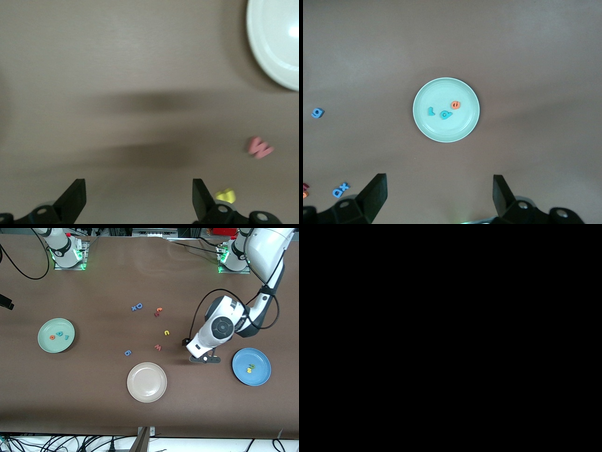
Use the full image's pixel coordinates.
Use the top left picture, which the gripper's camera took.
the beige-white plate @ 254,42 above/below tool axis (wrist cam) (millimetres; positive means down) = -146
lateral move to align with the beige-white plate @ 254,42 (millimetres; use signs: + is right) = 140
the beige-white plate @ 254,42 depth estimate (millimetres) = 224
